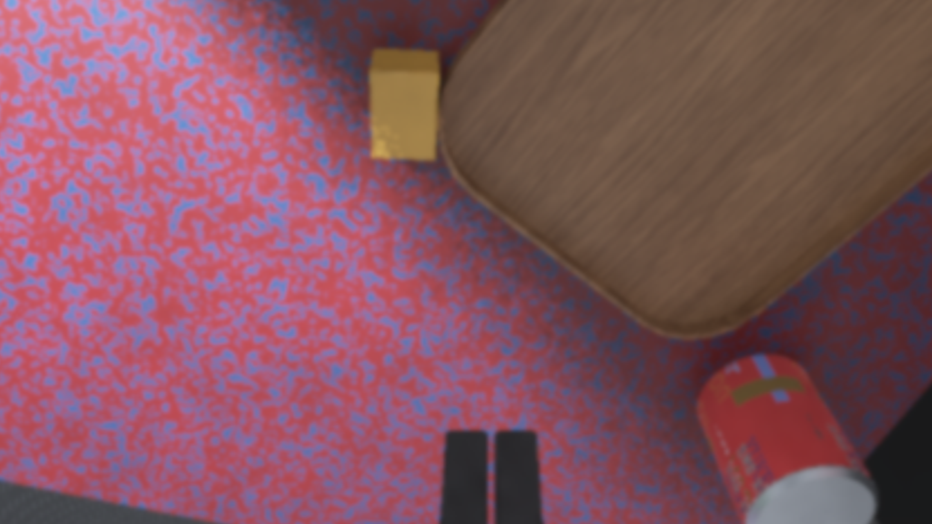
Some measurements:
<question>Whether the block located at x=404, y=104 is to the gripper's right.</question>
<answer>no</answer>
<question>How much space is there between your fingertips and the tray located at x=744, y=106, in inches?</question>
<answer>Close to 13.8 inches.</answer>
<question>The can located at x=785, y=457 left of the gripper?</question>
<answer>no</answer>
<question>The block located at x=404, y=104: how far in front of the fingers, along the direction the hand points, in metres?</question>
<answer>About 0.273 metres along the axis.</answer>
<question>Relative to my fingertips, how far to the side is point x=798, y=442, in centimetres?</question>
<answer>17.2 centimetres to the right, roughly.</answer>
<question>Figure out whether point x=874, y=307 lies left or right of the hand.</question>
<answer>Looks like right.</answer>
